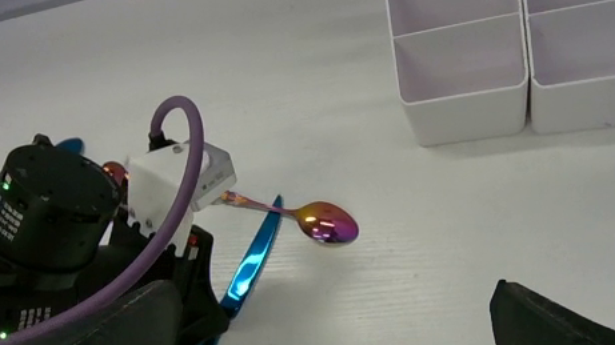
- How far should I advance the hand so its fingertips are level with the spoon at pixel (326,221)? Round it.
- Estimated 0.21 metres.
